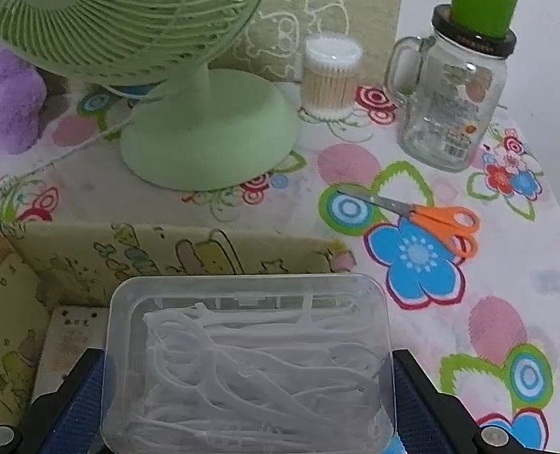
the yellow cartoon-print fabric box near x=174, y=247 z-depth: 7.3 in
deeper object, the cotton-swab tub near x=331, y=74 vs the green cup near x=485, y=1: the cotton-swab tub
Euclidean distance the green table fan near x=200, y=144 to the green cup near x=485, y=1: 10.4 in
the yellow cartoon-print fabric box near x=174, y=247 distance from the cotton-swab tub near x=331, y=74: 9.5 in
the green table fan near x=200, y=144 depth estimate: 13.3 in
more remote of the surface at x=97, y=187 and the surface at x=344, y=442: the surface at x=97, y=187
